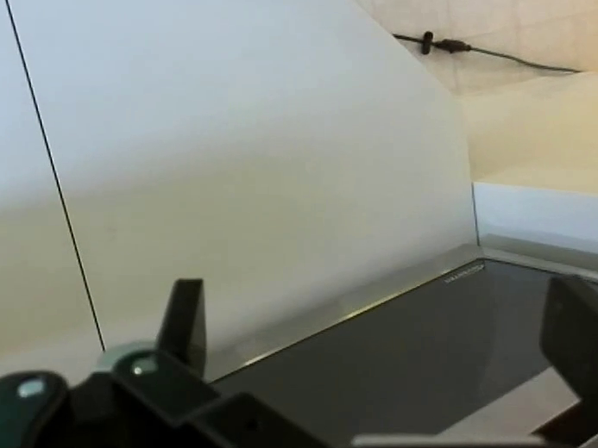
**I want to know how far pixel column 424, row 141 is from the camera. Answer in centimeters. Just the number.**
72.3

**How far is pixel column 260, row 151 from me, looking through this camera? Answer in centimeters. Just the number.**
61.8

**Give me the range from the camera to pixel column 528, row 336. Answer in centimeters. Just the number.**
51.3

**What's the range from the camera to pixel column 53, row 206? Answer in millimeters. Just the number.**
525

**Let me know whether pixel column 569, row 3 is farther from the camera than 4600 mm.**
No

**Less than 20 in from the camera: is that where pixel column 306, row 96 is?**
No

